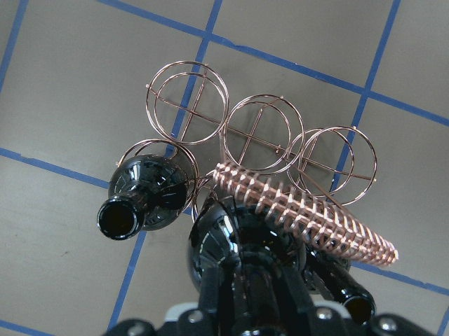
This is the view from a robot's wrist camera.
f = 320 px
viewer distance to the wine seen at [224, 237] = 0.185 metres
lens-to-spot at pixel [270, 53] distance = 0.443 metres
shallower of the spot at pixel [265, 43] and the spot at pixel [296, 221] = The spot at pixel [296, 221]
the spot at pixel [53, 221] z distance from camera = 0.449 metres
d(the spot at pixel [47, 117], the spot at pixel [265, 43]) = 0.311 metres
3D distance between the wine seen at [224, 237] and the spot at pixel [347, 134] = 0.332 metres
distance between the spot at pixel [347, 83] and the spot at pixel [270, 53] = 0.115 metres
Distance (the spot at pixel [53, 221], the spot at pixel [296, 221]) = 0.420 metres
